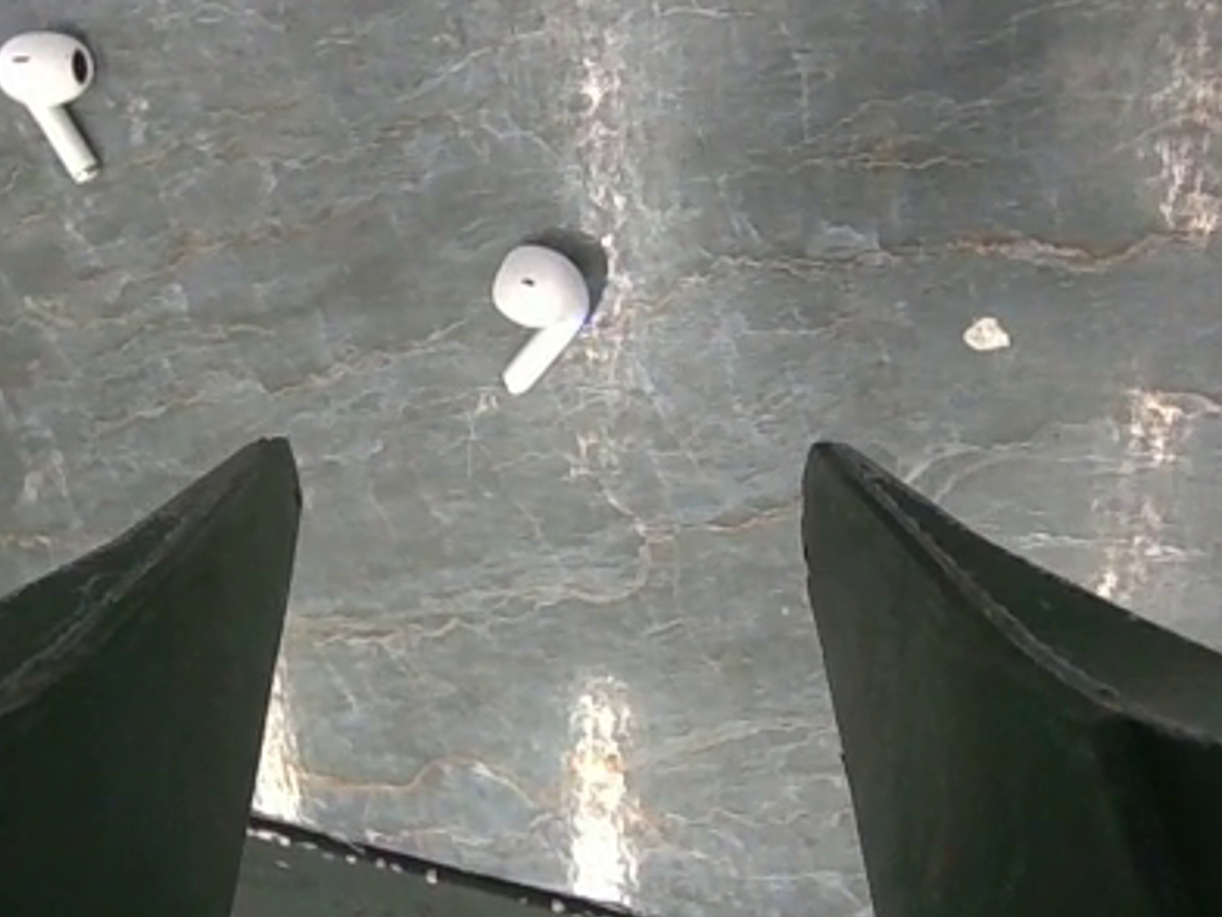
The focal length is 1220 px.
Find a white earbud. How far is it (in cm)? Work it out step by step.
Pixel: (540, 288)
Endpoints: (509, 319), (587, 319)
Span in the image = 587 - 509 = 78 px
Actual span ≈ 1.5 cm
Distance from the camera = focal length * actual span / span in the image = 1220 * 1.5 / 78 = 23.5 cm
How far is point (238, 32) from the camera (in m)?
0.241
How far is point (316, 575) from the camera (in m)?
0.278
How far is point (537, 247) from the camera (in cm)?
22.9
